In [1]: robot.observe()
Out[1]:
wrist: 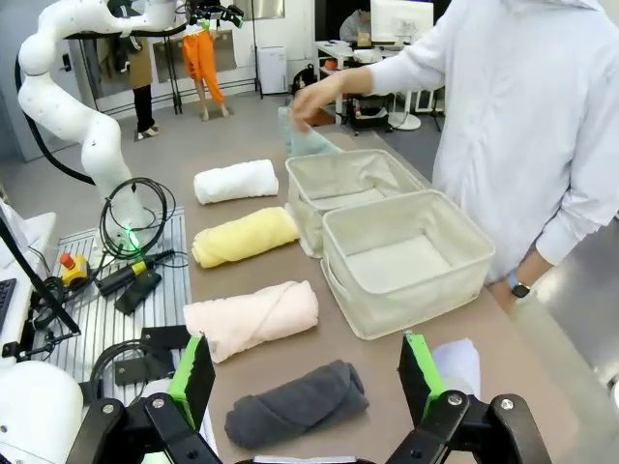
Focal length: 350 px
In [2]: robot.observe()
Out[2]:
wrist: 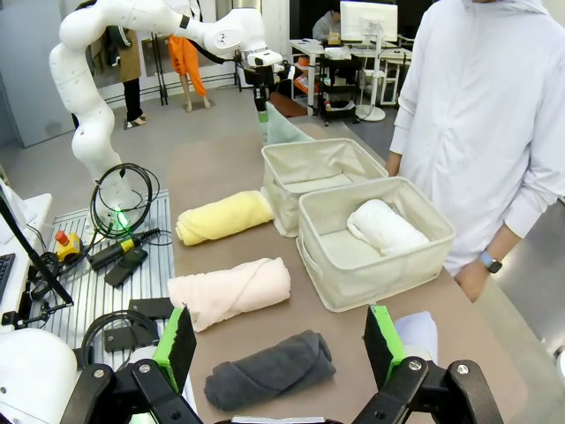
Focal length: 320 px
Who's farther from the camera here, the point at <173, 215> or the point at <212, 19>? The point at <212, 19>.
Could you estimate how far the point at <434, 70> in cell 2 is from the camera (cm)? 61.9 cm.
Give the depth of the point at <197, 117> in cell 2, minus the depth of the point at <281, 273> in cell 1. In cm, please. 266.6 cm.
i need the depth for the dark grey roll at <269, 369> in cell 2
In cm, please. 45.6 cm.
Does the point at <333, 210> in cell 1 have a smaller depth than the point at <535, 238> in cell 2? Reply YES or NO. YES.
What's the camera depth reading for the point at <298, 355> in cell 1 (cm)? 59.3 cm.
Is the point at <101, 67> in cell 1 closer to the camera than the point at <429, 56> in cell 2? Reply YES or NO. NO.
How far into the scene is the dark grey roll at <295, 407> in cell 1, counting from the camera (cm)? 45.3 cm.
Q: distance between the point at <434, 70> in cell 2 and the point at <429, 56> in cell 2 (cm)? 4.1 cm.
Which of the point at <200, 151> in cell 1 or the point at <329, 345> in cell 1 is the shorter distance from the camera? The point at <329, 345> in cell 1.
